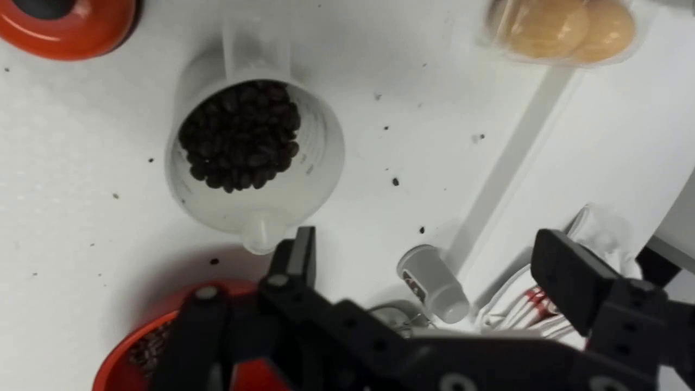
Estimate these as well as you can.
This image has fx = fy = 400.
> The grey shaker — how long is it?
0.078 m
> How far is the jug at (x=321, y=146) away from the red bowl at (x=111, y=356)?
0.183 m
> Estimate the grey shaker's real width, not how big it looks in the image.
0.039 m
